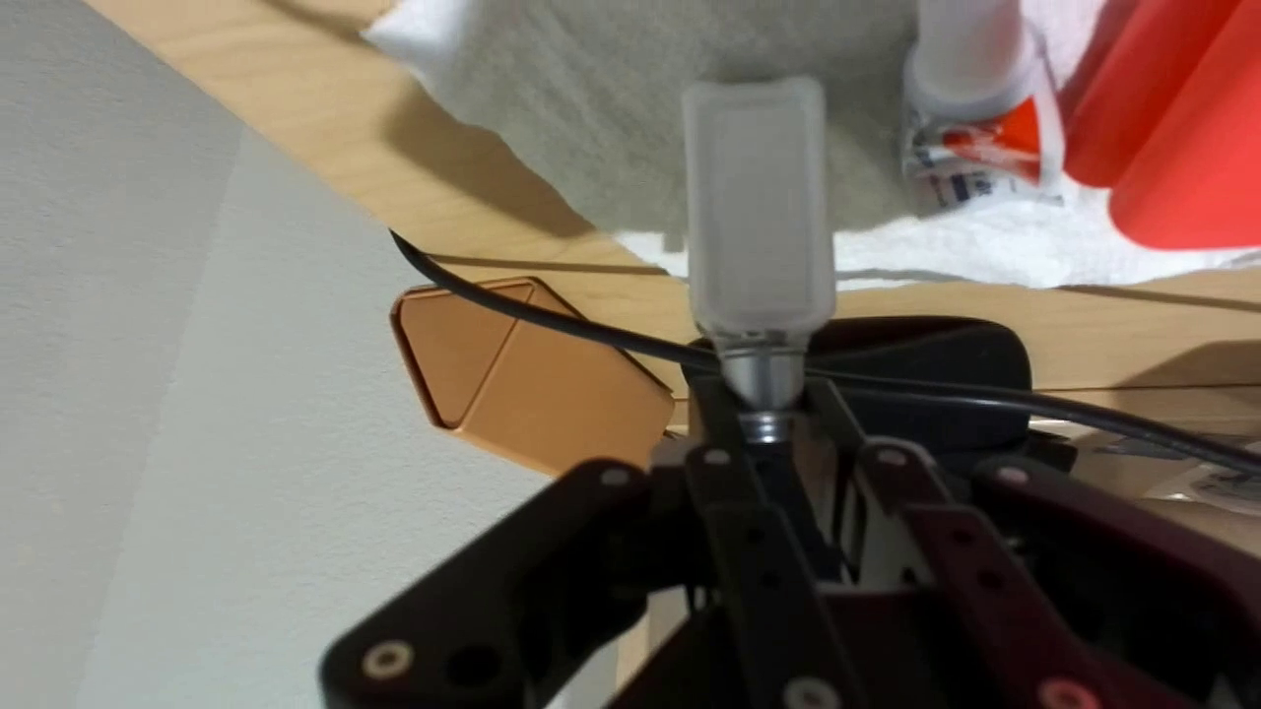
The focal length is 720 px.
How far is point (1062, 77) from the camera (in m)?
0.148
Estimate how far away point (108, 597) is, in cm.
91.8
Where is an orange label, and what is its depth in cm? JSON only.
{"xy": [1020, 129], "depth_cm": 14.6}
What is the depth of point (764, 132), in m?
0.158
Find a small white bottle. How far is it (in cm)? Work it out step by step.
Pixel: (760, 206)
Edge pixels: (755, 83), (767, 442)
Size in pixels = sqrt((767 - 755)^2 + (442 - 83)^2) = 359 px
Actual size ≈ 7.9 cm
Depth = focal length * actual size / size in pixels = 720 * 7.9 / 359 = 15.8 cm
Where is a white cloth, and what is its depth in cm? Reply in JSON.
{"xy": [610, 129], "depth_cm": 18.6}
